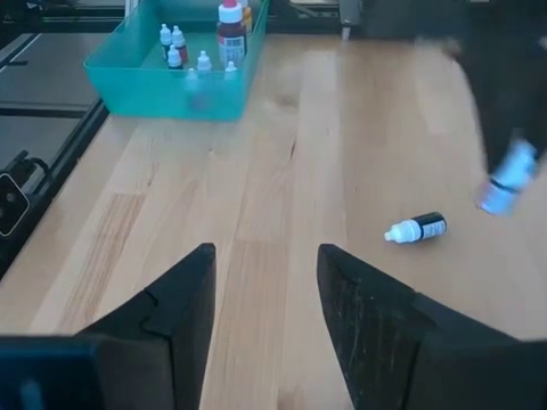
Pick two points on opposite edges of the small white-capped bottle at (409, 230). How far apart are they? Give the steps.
Actual size: about 5.0 cm
Opposite edges: (384, 237), (445, 221)
Size in the image = sqrt((445 - 384)^2 + (237 - 221)^2) = 63 px
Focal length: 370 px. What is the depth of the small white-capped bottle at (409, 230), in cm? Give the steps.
Depth = focal length * actual size / size in the image = 370 * 5.0 / 63 = 29.4 cm
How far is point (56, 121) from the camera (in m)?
1.922
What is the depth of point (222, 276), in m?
0.294
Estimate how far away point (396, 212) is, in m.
0.327
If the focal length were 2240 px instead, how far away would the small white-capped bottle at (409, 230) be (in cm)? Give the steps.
Depth = focal length * actual size / size in the image = 2240 * 5.0 / 63 = 177.8 cm
